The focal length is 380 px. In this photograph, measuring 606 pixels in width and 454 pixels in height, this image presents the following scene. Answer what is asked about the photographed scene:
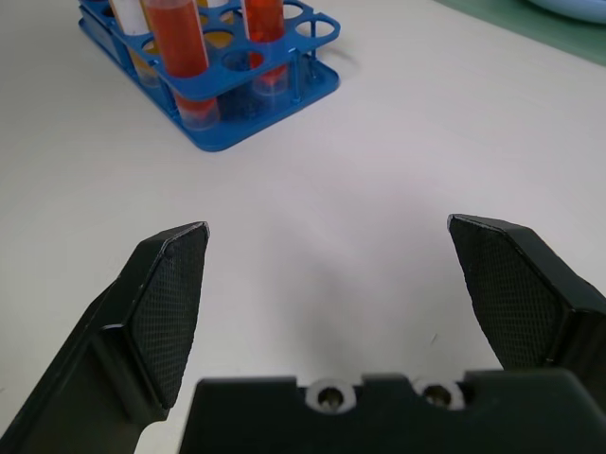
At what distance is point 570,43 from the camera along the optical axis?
32.4 cm

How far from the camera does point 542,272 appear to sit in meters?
0.07

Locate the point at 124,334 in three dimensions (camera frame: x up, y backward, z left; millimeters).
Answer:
(-18, -60, 28)

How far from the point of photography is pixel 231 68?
24.1 centimetres

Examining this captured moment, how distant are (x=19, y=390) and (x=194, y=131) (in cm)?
17.2

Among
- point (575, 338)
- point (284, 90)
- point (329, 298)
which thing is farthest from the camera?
point (284, 90)

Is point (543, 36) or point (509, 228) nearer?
point (509, 228)

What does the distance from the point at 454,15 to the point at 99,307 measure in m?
0.41

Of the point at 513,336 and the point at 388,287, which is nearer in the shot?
the point at 513,336

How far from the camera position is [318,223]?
20.9 centimetres

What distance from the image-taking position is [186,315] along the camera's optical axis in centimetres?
8.3

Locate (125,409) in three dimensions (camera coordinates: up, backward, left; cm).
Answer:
(-3.3, -6.6, 3.1)

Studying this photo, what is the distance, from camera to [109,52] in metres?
0.32

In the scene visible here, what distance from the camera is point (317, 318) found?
176 millimetres

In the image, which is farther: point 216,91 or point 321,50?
point 321,50

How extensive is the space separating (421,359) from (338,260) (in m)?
0.06

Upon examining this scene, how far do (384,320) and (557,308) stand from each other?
11.4cm

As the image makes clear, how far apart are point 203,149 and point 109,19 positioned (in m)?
0.14

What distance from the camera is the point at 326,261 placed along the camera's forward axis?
0.19 m

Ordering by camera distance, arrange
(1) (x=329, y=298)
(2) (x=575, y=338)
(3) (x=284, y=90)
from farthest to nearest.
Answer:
(3) (x=284, y=90) → (1) (x=329, y=298) → (2) (x=575, y=338)

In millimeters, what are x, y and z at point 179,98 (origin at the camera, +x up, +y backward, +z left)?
(81, -232, 75)

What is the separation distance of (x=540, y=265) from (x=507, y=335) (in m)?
0.02

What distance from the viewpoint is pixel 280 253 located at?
0.648 ft
